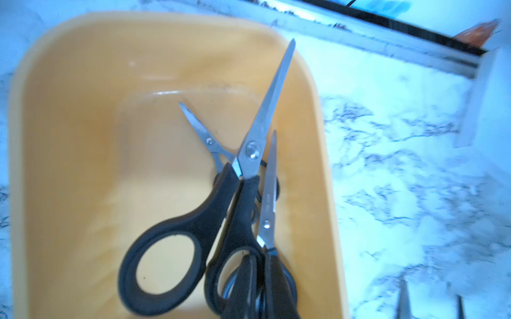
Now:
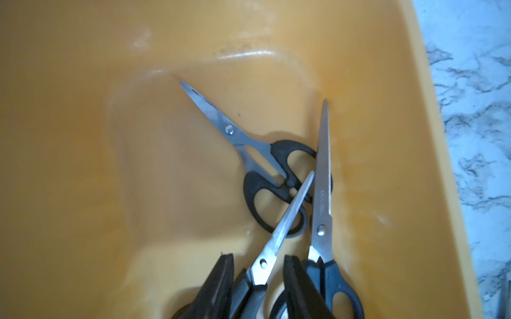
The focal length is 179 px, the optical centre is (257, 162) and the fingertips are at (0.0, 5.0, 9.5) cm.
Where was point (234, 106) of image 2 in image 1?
[214, 125]
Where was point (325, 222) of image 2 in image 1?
[269, 218]
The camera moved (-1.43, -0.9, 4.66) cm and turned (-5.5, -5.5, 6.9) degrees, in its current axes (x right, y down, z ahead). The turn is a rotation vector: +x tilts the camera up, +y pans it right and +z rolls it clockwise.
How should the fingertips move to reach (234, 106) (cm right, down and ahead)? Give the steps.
Match in image 1: (214, 125)
Lens distortion: small
With the camera's turn undone = (214, 125) rotated by (5.5, 5.5, -6.9) degrees = (226, 112)
Parallax in x = 226 - 234 = -8 px, too small to triangulate
Depth ≈ 12.4 cm
Right of the camera ≈ -1.6 cm
Down from the camera ≈ -3.6 cm
From the fingertips = (right, down, depth) - fingertips = (-1.6, -3.6, 12.4) - (0.0, 5.0, 9.5) = (-1.6, -8.6, 2.9) cm
Between the fingers? no
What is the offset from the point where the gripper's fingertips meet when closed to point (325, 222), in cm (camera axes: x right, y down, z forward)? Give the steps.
Match in image 1: (269, 218)
Lens distortion: small
With the camera's turn undone = (269, 218) rotated by (5.5, 5.5, -6.9) degrees = (291, 197)
Parallax in x = 291 - 325 = -34 px
Pixels from centre = 291 - 257 = 34 px
Depth = (focal length × move right - pixels from centre × move ahead) / parallax = (179 × (-1.43) - 34 × 4.66) / (-34) = (-255.97 - 158.44) / (-34) = -414.41 / (-34) = 12.2 cm
Right of the camera ≈ 4.6 cm
Down from the camera ≈ 3.8 cm
From the fingertips = (right, down, depth) - fingertips = (4.6, 3.8, 12.2) - (0.0, 5.0, 9.5) = (4.6, -1.2, 2.7) cm
Between the fingers? no
